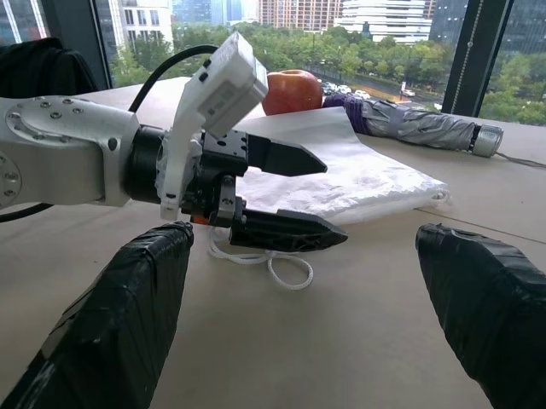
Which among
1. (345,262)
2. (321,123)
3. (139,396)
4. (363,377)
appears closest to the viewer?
(139,396)

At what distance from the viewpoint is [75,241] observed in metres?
0.271

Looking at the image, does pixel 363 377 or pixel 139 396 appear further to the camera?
pixel 363 377

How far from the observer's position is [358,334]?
190 mm

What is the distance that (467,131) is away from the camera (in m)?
0.426

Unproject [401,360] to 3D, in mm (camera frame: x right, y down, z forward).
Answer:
(70, 81, 174)

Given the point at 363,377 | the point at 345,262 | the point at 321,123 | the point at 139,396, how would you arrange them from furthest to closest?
the point at 321,123
the point at 345,262
the point at 363,377
the point at 139,396

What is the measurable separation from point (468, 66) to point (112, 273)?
89.2 cm

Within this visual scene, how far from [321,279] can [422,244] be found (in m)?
0.136

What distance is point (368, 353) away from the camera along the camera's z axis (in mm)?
179

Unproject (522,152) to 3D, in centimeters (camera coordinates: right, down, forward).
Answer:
(34.1, -6.8, 44.6)

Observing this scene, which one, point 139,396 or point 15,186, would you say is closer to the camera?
point 139,396

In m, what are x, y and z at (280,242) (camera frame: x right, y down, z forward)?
(0.008, 0.024, 0.212)

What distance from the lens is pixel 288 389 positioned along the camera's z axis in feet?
0.529

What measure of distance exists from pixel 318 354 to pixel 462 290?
120 mm

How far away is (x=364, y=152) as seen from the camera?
1.394ft

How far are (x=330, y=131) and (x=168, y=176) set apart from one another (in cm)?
35.9

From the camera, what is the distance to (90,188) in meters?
0.193

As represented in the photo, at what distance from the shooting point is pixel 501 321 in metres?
0.065

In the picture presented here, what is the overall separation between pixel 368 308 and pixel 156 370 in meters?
0.160

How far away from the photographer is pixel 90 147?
7.15 inches

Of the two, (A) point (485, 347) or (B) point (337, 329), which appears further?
(B) point (337, 329)

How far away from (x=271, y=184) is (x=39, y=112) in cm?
20.0
